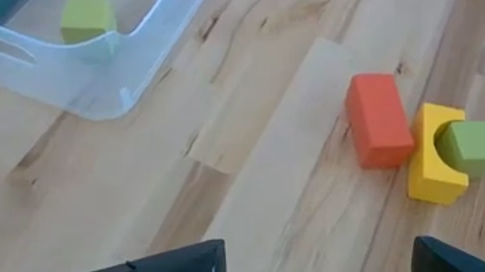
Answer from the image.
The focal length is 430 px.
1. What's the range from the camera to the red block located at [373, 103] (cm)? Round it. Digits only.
30
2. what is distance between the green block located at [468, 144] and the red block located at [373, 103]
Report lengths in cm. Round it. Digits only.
7
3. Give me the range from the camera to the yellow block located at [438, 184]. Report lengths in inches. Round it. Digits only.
11
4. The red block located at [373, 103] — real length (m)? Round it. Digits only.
0.07
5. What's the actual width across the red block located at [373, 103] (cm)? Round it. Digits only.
4
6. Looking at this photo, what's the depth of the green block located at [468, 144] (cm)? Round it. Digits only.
29
